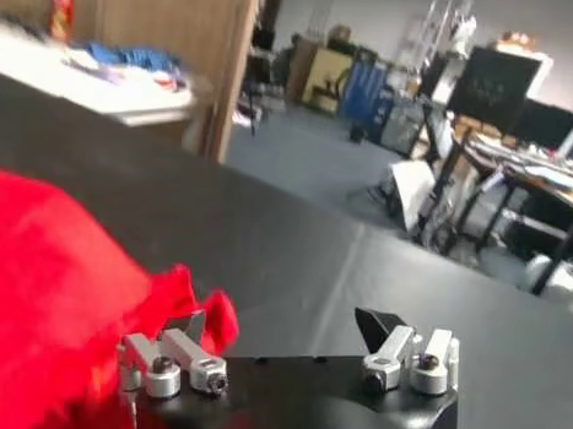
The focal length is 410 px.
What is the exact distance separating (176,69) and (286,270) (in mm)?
874

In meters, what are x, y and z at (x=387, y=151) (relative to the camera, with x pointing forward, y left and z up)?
(5.775, -1.398, 0.880)

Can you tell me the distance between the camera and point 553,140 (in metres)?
3.405

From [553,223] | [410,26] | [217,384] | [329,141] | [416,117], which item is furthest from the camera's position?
[410,26]

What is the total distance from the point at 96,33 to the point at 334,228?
1320 mm

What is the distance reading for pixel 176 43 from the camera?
4.640ft

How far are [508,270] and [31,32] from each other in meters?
3.120

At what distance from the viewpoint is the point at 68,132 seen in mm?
544

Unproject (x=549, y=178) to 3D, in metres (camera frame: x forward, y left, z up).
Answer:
(1.645, -1.030, 0.141)

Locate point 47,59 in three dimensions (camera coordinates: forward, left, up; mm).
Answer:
(939, 575, 373)

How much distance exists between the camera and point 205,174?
1.850 feet

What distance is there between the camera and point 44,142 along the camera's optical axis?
49.1 centimetres

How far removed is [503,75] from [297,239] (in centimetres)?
183.4

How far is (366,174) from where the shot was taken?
4288 mm

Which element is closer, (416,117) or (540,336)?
(540,336)

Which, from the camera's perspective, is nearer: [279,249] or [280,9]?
[279,249]

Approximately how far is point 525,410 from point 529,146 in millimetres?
3817

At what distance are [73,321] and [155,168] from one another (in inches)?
13.51

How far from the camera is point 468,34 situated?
324.4cm

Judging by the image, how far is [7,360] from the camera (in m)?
0.183

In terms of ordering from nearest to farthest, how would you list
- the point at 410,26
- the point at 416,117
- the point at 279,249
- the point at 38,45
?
the point at 279,249, the point at 38,45, the point at 416,117, the point at 410,26

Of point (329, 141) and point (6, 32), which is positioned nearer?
point (6, 32)

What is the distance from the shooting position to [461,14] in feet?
21.178
